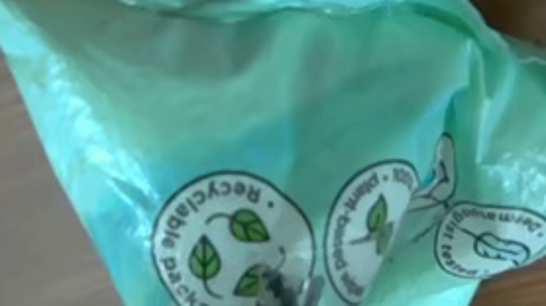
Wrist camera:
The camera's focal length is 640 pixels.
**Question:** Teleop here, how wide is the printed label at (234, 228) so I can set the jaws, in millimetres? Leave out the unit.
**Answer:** 15

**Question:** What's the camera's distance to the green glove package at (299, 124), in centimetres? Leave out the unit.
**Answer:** 7

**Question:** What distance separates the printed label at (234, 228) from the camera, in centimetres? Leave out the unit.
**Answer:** 6

